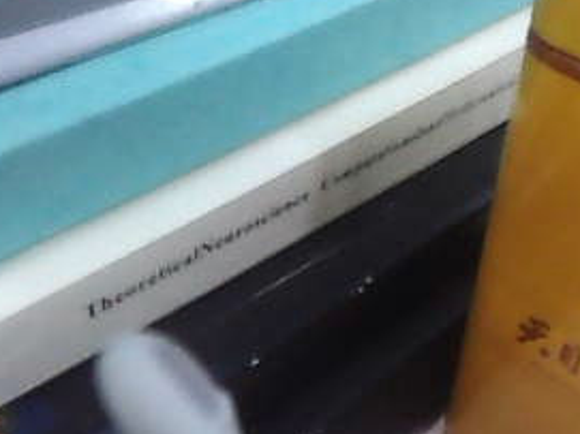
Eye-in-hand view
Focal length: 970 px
How far from the camera would you say the point at (499, 370) is in centimeters? Reply in plain English.
Answer:
I'd say 21.3 centimetres.
How far into the scene is the point at (251, 41), counting from the camera in centimeters? Reply in plain English.
Answer:
20.6 centimetres, roughly.
If I'm looking through this camera, how far away is the point at (392, 107) in centimeters? Reply in plain English.
Answer:
It's about 23.6 centimetres away.
which of the point at (369, 105) and the point at (202, 101) does the camera see from farther away
Reply in plain English.
Answer:
My answer is the point at (369, 105).
Where along the depth axis is the point at (367, 112), counting from the camera in centimeters? Reply in plain English.
Answer:
The camera is 23.3 centimetres from the point at (367, 112).
